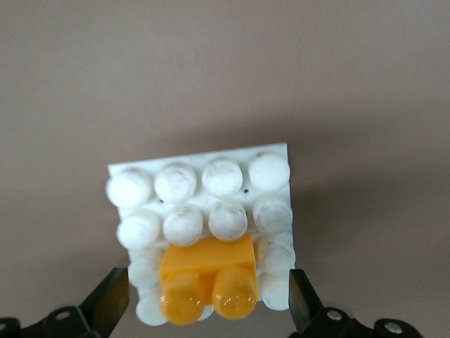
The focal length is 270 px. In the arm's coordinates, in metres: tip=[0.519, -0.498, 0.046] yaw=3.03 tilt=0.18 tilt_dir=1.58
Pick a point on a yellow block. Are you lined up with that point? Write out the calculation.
Yellow block: at (208, 279)
Where the gripper would land: (210, 275)
Error right in the image ~ -0.001 m
Error up in the image ~ 0.006 m
Image right, in the arm's axes = (cos(yaw), sin(yaw)) = (cos(3.03), sin(3.03)) = (-0.994, 0.111)
Image up, in the arm's axes = (-sin(yaw), cos(yaw)) = (-0.111, -0.994)
Move = error right * image right + error up * image up = -0.001 * (-0.994, 0.111) + 0.006 * (-0.111, -0.994) = (0.000, -0.006) m
Target = tip + move = (0.519, -0.498) + (0.000, -0.006) = (0.519, -0.504) m
Distance to move = sqrt(0.000**2 + (-0.006)**2) = 0.006 m
Lined up (within 0.02 m)? 0.006 < 0.02, so yes
